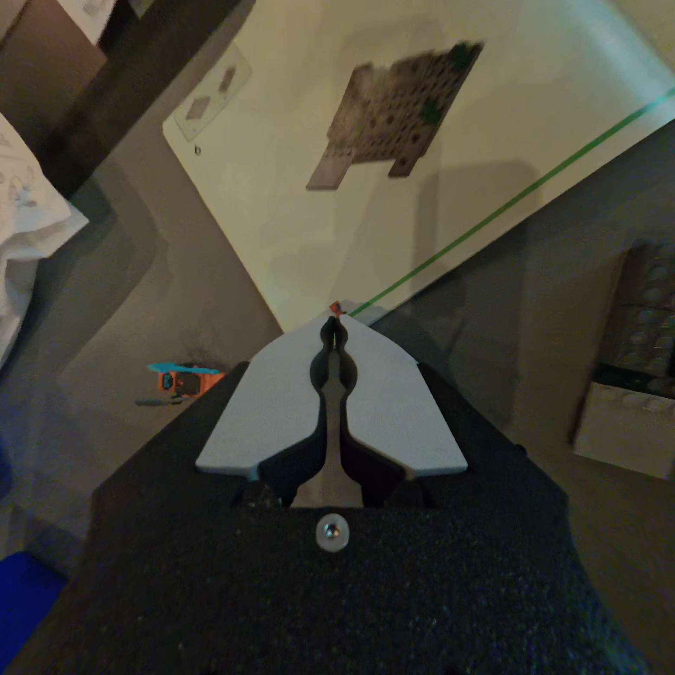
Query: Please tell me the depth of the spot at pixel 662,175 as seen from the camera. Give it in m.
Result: Roughly 0.114 meters.
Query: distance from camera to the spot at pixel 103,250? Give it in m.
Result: Roughly 0.197 meters.
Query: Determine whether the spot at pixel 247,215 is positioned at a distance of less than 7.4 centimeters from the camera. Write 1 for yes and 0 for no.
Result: 0
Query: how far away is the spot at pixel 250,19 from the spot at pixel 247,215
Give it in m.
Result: Roughly 0.101 meters.
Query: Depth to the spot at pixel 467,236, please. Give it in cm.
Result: Roughly 12.7 centimeters.
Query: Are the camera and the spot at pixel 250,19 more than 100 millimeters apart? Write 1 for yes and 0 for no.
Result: 1
